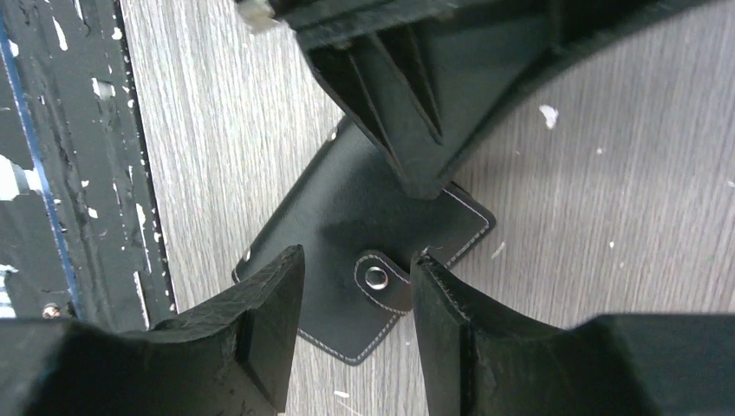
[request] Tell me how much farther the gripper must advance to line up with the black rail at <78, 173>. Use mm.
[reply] 61 millimetres forward.
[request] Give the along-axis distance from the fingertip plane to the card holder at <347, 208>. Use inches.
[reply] About 1.0 inches.
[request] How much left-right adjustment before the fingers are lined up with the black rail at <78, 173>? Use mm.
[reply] 148 millimetres left or so.
